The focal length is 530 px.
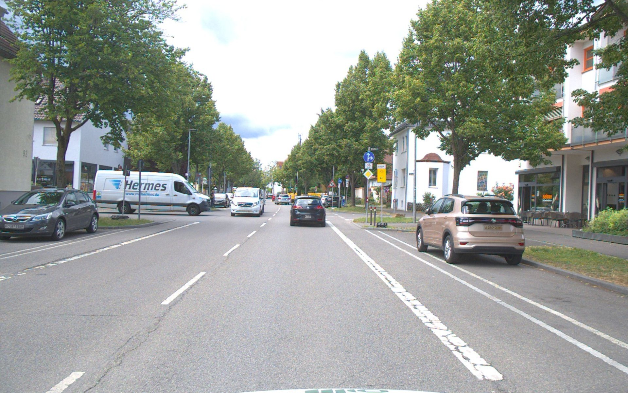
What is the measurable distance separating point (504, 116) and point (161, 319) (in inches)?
727

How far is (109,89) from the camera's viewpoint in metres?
20.1

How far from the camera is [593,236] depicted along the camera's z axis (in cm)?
1832

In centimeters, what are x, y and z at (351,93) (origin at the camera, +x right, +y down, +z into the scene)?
(303, -886, 4942)

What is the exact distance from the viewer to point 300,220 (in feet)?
80.1

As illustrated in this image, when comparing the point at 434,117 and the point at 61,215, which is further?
the point at 434,117

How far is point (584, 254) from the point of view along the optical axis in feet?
45.3

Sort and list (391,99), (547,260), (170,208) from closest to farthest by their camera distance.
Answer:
(547,260) < (391,99) < (170,208)

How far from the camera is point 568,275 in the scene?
10.8 m

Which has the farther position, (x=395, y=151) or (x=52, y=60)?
(x=395, y=151)

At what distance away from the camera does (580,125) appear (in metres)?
12.8

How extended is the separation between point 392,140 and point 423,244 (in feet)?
108

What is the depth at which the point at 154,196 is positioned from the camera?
3384 cm

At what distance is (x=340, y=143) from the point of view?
46.6 m

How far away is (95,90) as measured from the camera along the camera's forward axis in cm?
2218

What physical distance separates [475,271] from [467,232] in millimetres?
1207

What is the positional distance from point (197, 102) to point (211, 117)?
6.84 ft

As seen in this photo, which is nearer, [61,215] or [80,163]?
[61,215]

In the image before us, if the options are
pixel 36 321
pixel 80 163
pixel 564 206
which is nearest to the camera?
pixel 36 321

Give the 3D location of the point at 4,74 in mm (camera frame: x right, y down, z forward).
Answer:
(-14317, -5137, 24049)

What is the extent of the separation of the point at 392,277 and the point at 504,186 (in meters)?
40.0

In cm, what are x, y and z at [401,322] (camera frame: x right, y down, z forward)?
(99, 148, 633)

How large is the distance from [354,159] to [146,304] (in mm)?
42826
